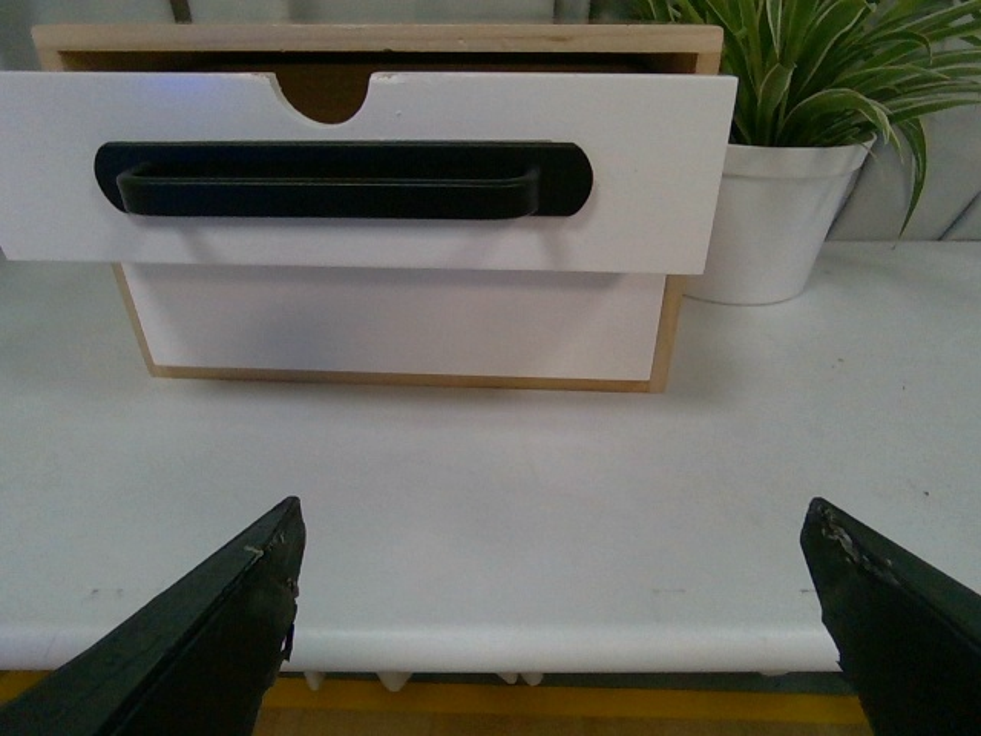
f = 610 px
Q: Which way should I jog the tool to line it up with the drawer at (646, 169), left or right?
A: Hmm, right.
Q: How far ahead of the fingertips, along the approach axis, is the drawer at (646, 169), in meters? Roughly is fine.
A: 0.18 meters.
